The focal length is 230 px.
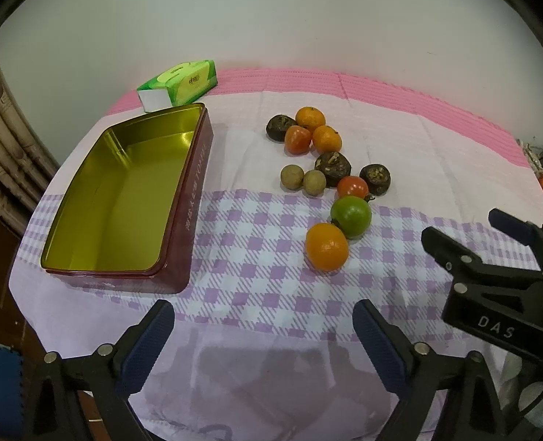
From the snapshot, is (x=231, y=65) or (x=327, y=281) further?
(x=231, y=65)

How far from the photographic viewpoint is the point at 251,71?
0.438 meters

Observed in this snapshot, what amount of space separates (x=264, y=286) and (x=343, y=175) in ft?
0.445

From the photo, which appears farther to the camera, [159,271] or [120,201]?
[120,201]

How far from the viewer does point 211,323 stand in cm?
16.0

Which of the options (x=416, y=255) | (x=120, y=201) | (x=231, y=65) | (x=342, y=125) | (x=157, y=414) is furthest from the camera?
(x=231, y=65)

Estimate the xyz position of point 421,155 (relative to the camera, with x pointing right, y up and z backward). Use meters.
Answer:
(0.220, 0.099, -0.268)

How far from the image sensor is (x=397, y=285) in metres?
0.172

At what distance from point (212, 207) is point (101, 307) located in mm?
160

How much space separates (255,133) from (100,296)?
276 mm

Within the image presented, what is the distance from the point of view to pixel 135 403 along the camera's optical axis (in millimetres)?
116

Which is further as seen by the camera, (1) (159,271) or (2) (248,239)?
(2) (248,239)

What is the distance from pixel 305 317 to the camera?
0.528 feet

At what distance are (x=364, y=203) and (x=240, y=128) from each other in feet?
0.674

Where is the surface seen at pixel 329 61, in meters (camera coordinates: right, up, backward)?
(0.134, 0.367, -0.409)

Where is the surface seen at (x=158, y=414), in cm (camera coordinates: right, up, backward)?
(-9.1, -15.6, -11.4)

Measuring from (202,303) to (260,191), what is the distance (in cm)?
12.5

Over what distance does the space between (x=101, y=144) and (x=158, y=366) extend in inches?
12.15

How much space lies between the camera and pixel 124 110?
0.397 metres

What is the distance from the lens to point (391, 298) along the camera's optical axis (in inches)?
6.56

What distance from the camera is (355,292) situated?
6.72 inches

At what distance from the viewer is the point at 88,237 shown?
0.687ft

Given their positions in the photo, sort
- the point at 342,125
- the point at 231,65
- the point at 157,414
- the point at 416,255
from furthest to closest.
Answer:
the point at 231,65
the point at 342,125
the point at 416,255
the point at 157,414
